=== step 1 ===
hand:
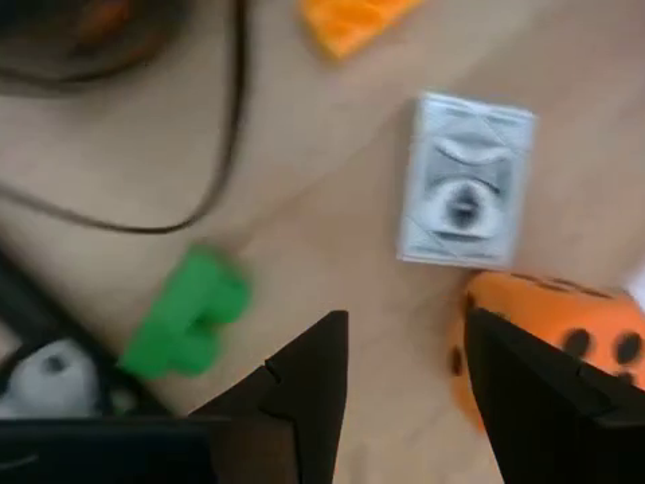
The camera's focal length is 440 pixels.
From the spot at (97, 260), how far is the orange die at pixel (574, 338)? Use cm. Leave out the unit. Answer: 22.5
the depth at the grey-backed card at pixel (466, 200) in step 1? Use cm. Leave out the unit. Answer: 22.6
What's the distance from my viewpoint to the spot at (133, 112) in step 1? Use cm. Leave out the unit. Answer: 21.6
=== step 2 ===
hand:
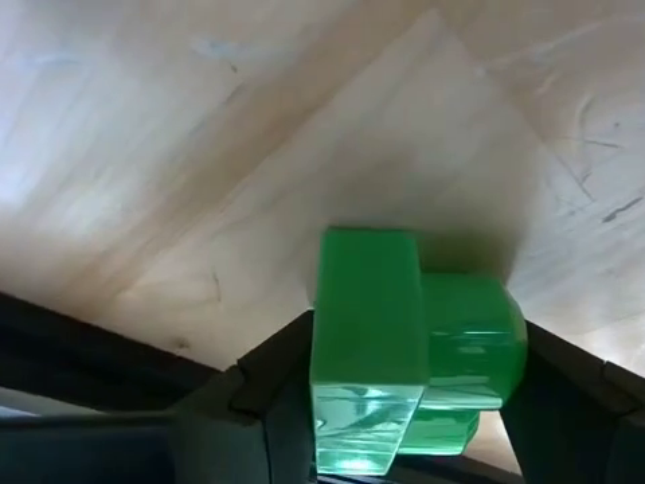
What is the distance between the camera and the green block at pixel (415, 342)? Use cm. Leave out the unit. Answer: 7.0
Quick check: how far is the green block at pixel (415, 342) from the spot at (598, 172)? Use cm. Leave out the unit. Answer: 4.1
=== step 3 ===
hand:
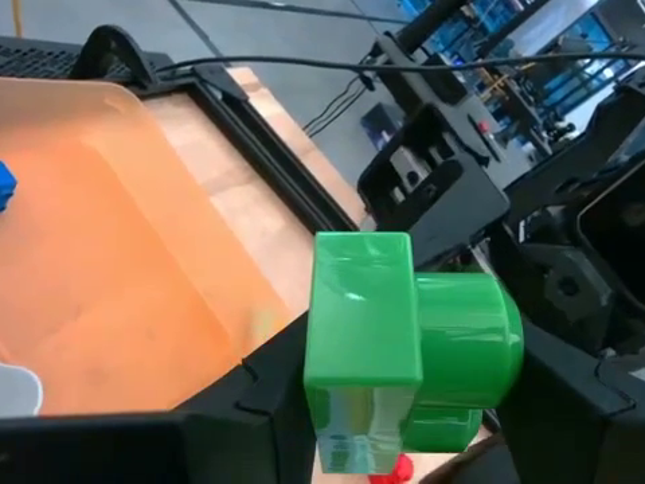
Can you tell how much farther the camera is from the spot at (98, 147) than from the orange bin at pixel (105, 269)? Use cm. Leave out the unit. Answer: 5.3
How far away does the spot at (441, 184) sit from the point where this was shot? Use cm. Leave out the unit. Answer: 15.6
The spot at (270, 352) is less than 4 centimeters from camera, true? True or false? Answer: false
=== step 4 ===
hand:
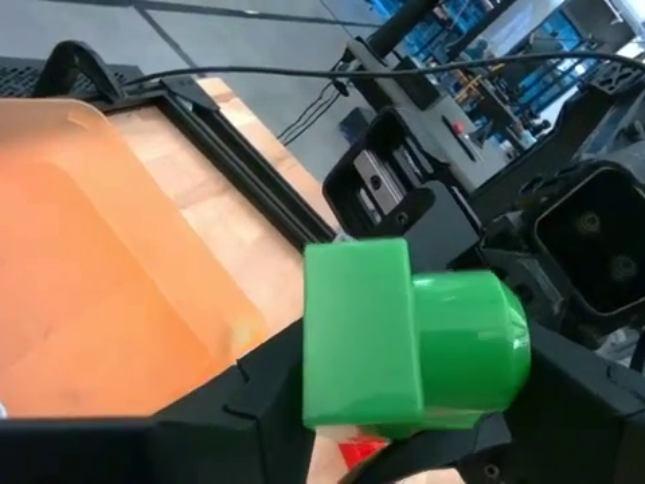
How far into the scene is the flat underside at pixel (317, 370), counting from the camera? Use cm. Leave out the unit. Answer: 7.0
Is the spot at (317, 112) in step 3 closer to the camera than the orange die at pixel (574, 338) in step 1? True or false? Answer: false
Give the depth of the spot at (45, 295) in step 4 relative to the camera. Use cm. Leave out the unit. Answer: 33.2
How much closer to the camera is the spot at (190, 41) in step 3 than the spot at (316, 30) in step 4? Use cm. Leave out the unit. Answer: 195.1
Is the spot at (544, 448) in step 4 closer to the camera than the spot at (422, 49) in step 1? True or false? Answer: true
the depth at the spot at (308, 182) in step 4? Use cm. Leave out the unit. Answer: 70.0
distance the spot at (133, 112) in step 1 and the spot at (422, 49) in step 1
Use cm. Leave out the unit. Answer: 14.9
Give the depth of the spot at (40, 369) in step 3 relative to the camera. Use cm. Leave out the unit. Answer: 28.9
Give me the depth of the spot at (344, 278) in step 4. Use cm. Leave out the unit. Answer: 7.5
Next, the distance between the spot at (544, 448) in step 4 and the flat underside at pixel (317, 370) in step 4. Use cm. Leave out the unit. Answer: 4.4
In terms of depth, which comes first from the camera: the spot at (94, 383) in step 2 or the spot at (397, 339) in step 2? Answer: spot at (397, 339) in step 2
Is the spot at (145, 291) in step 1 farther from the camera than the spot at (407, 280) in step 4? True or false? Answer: true
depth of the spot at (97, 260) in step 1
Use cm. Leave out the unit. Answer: 22.5
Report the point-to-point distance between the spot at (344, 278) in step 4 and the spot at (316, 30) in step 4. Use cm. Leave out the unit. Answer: 461.5
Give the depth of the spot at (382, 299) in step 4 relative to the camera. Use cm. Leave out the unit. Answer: 7.2
